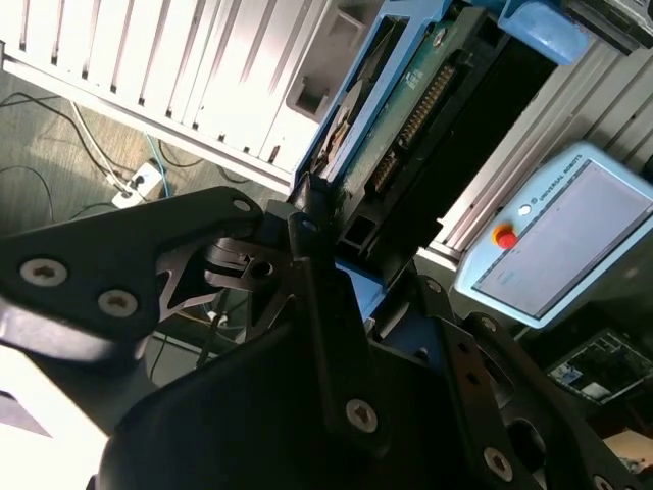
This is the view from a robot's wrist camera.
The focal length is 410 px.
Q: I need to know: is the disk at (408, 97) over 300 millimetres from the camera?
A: No.
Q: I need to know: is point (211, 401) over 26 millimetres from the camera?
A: Yes.
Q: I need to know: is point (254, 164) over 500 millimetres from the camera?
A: Yes.
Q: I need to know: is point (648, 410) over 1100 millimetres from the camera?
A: Yes.
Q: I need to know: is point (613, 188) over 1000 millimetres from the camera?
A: No.
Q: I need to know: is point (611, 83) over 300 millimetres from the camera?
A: Yes.
